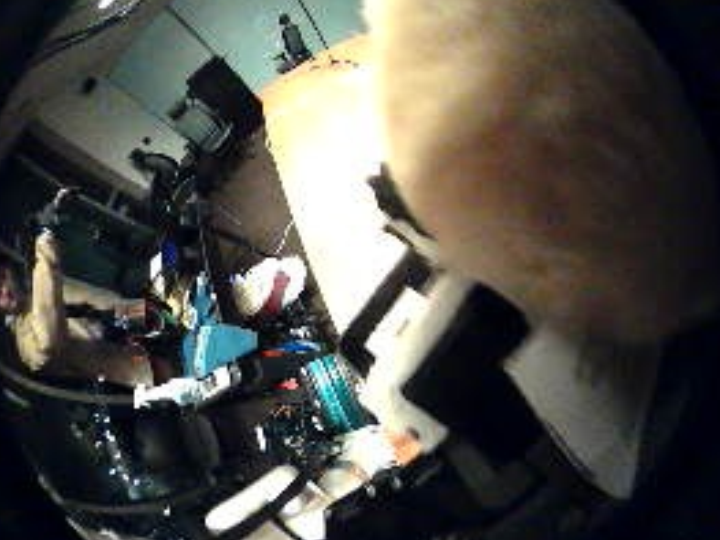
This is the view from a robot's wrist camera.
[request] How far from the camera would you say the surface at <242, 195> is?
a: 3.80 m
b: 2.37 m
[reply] b
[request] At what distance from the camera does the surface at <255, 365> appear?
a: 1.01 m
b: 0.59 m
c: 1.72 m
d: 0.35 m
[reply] b
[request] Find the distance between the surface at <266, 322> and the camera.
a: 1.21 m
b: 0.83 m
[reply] a
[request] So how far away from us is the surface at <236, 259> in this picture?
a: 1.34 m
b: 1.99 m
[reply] b
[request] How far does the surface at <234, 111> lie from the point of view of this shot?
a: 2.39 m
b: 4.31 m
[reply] a
